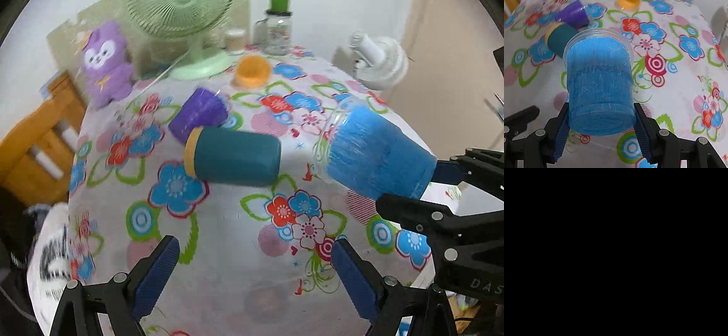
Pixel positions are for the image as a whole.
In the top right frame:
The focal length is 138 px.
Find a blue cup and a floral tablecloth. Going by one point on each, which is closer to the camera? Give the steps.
Blue cup: pixel (600, 83), depth ≈ 9.5 cm
Floral tablecloth: pixel (680, 61), depth ≈ 27.7 cm
Depths: 9.5 < 27.7
Answer: blue cup
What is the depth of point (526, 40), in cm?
32.8
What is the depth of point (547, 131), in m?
0.08
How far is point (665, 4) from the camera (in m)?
0.39
